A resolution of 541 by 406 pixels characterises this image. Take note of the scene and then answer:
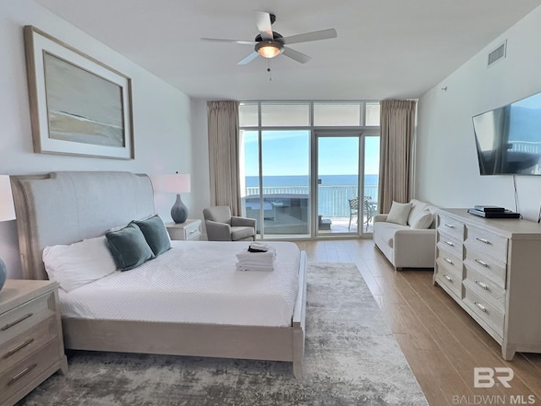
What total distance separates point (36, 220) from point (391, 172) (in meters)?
5.73

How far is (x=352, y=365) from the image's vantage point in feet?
7.17

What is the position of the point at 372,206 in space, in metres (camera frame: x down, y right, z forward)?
(0.08, 2.15, 6.38)

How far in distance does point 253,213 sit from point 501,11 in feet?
15.7

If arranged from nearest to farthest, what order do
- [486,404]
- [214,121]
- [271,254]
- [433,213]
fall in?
[486,404]
[271,254]
[433,213]
[214,121]

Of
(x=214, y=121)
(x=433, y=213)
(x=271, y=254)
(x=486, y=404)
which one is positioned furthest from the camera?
(x=214, y=121)

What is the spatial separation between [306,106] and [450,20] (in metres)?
3.33

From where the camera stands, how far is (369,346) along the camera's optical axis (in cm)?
243

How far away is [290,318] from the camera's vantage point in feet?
6.77

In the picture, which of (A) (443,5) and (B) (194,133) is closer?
(A) (443,5)

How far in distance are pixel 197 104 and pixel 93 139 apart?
10.5 ft

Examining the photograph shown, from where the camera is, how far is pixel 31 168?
2.46 metres

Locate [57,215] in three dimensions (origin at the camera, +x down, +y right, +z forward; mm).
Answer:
(106, -1733, 2466)

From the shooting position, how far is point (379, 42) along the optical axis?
3.36 metres

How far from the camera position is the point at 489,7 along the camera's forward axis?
270 cm

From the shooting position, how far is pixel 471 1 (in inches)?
102

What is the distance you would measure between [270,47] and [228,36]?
64 centimetres

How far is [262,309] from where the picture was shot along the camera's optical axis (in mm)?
2082

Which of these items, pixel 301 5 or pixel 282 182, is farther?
pixel 282 182

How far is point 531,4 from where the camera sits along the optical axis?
2662mm

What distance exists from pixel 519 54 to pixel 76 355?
482 centimetres

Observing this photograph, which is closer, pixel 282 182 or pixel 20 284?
pixel 20 284

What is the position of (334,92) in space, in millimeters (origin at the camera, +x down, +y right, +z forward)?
(-1960, 1139, 5400)
